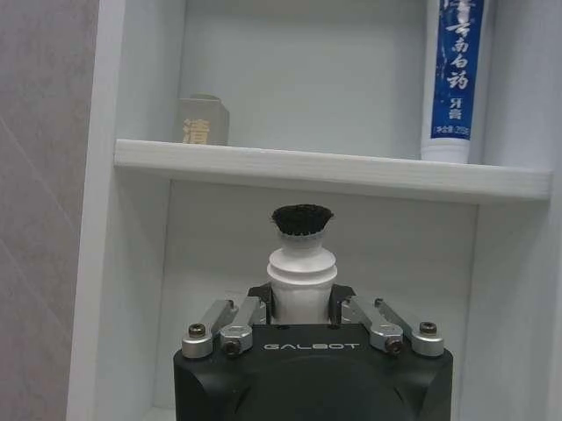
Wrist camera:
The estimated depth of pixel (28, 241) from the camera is 0.32 meters.
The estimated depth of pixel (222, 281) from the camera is 0.30 meters.
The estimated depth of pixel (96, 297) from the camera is 0.21 meters.
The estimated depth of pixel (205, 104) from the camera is 0.25 meters.
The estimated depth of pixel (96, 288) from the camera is 0.21 meters.
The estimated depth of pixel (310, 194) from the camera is 0.30 meters.
